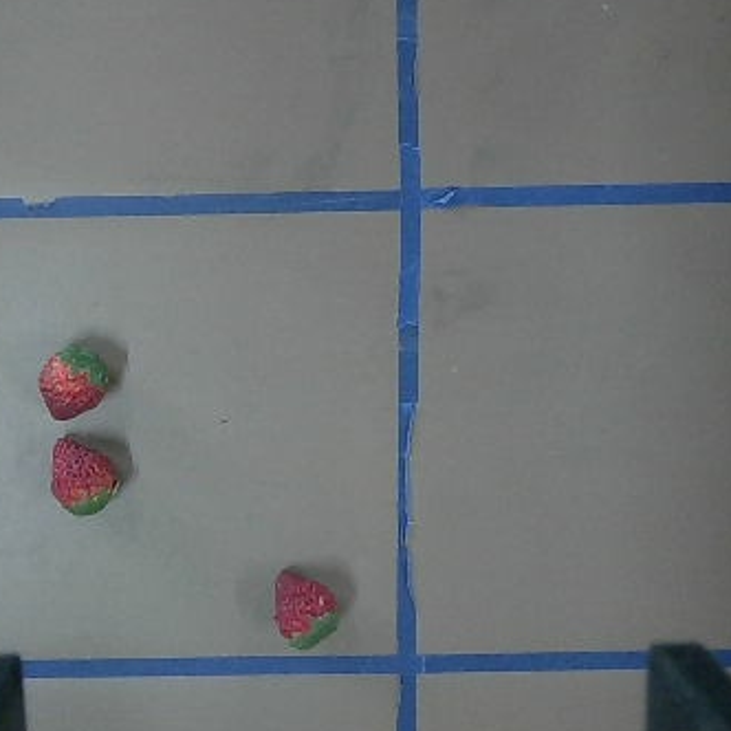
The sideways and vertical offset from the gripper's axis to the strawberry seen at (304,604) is 10 mm right and 122 mm down.
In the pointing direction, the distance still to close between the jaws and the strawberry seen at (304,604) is 326 mm.
